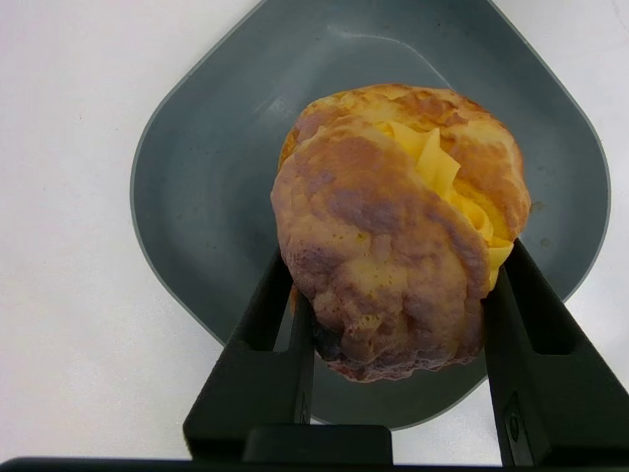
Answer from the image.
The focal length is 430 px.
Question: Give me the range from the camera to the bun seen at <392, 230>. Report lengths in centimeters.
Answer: 9.0 cm

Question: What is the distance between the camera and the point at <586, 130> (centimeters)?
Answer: 13.5 cm

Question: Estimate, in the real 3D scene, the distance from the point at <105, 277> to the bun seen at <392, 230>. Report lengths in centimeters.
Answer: 11.8 cm

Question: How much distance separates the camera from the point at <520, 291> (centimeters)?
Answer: 9.7 cm

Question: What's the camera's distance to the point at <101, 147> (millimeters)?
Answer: 158 mm

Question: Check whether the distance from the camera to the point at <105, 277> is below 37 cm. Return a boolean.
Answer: true

